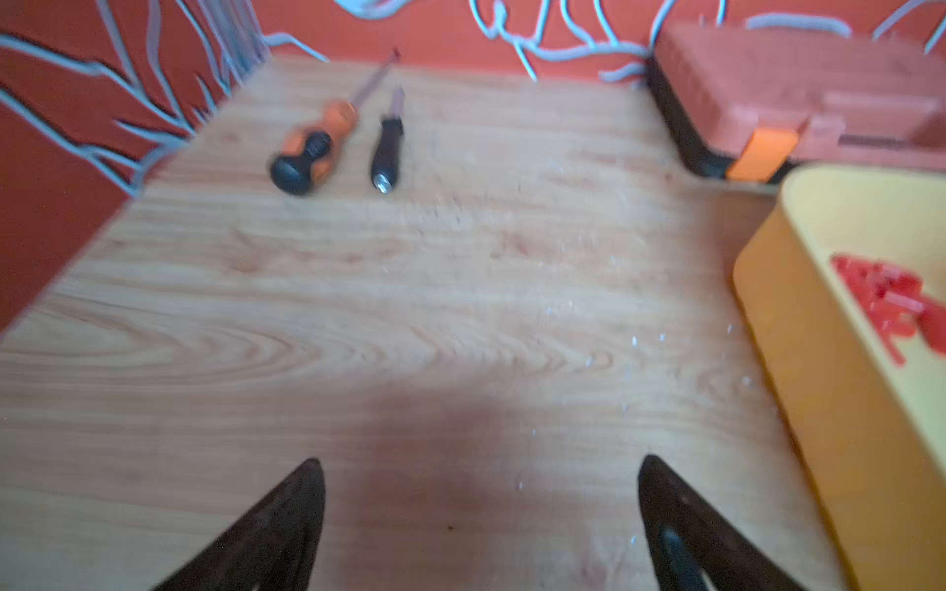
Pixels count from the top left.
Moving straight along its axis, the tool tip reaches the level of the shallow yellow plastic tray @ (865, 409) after 3.5 centimetres.
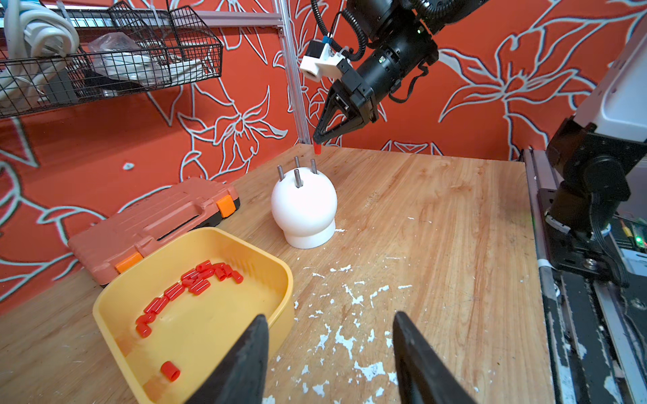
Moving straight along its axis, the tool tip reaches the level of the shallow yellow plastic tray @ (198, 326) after 13.5 centimetres.
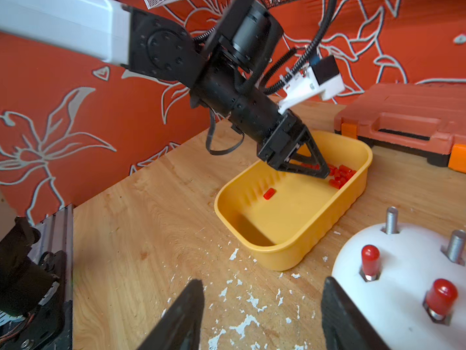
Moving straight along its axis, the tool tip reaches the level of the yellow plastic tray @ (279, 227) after 21.6 centimetres.
